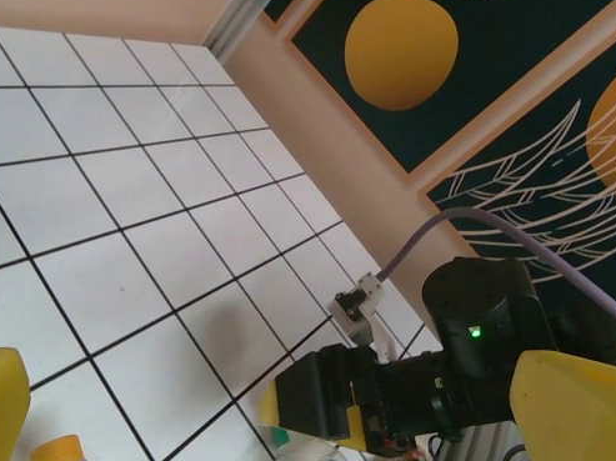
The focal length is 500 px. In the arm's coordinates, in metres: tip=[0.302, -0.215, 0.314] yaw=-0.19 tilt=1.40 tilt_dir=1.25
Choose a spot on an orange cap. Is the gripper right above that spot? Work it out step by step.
Orange cap: pixel (55, 456)
Going straight down, the gripper lands: below the picture
Gap right in the picture ≈ 0.031 m
Gap up in the picture ≈ 0.083 m
Picture right, in the arm's axes = (cos(yaw), sin(yaw)) = (cos(-0.19), sin(-0.19)) = (0.982, -0.189)
Picture up, in the arm's axes = (-sin(yaw), cos(yaw)) = (0.189, 0.982)
Move = gap right · picture right + gap up · picture up = 0.031 · (0.982, -0.189) + 0.083 · (0.189, 0.982) = (0.046, 0.076) m
Goal = tip + move = (0.302, -0.215) + (0.046, 0.076) = (0.348, -0.139) m
Length of the move = √(0.046² + 0.076²) = 0.089 m
Lined up (within 0.02 m)? 0.089 ≥ 0.02, so no
